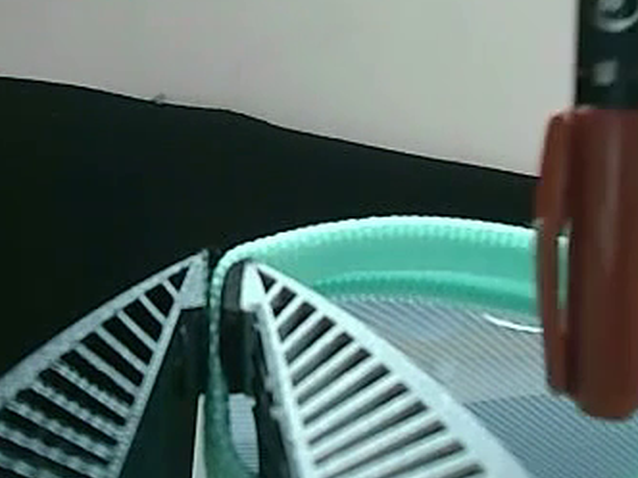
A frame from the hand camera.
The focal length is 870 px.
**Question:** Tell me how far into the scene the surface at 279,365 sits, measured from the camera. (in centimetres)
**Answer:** 10.8cm

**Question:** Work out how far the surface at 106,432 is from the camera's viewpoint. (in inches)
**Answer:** 3.9in

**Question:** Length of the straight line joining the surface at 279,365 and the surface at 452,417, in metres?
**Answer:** 0.023m

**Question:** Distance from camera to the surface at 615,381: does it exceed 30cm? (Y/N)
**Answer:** N

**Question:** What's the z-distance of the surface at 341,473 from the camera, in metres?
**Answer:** 0.092m

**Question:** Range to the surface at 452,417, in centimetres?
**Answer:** 9.7cm

